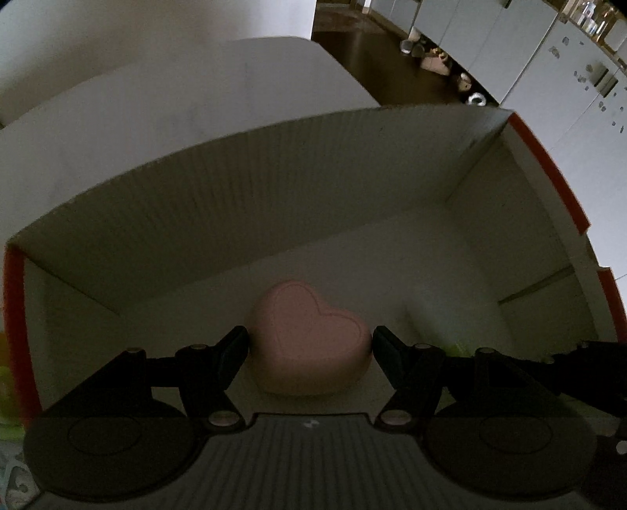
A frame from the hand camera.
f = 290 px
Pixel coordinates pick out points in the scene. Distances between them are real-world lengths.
**Question:** Checking: how far is the point at (428, 68) from the point at (258, 229)?
**Answer:** About 216.7 cm apart.

**Question:** I need to know if the white box @ (234, 188) is closer than 20 cm to the camera. If something is missing from the image, reply not visible.
**Answer:** yes

**Question:** Estimate the distance from the camera to the pink heart-shaped block. If something is missing from the image, reply not visible.
**Answer:** Maybe 14.0 cm.

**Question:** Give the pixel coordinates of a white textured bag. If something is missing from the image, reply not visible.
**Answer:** not visible

**Question:** How long would a straight line from the point at (109, 95) to the point at (357, 204) be?
**Answer:** The distance is about 32.1 cm.

